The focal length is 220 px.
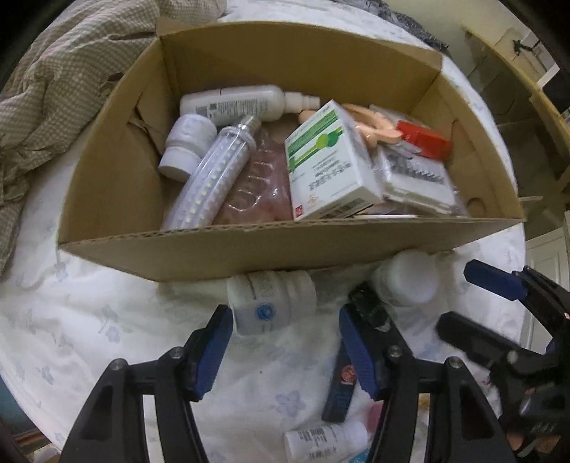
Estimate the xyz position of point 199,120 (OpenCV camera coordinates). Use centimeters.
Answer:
(-6.7, -10.1, 14.0)

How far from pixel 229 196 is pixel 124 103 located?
104 millimetres

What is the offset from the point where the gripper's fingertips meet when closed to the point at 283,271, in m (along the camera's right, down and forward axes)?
(-0.002, -0.022, 0.002)

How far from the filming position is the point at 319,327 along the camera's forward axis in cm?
14.9

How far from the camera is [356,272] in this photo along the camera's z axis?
0.534 ft

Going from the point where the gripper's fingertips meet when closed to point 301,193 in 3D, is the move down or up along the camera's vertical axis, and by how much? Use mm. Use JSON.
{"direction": "up", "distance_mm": 72}

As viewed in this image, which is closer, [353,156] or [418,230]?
[418,230]

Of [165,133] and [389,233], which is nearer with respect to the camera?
[389,233]

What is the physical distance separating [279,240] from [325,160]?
0.078m

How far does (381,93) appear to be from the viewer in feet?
0.592

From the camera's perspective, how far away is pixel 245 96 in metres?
0.155

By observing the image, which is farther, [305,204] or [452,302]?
[452,302]

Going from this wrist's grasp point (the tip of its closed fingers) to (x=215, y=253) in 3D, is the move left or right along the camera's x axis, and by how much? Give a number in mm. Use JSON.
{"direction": "left", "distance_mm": 28}

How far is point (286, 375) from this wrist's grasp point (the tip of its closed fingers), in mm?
53

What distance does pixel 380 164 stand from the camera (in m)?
0.148

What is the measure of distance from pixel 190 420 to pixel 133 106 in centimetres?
15.9

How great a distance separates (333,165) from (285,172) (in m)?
0.059

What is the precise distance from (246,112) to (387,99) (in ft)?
0.529

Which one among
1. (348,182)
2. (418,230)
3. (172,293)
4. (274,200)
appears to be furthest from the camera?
(274,200)

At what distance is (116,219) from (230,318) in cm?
8.1

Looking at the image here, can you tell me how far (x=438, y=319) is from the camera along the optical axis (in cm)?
16.4

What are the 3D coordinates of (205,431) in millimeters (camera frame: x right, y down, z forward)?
(-60, 134, 113)

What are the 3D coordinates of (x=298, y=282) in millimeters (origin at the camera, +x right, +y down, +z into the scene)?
(7, 19, 127)

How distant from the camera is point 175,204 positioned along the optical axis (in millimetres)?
135

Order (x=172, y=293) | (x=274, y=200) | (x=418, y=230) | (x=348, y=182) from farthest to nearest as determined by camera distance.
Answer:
(x=274, y=200) → (x=172, y=293) → (x=348, y=182) → (x=418, y=230)

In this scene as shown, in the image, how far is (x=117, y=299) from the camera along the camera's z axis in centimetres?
12.7

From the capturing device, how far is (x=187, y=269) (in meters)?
0.105
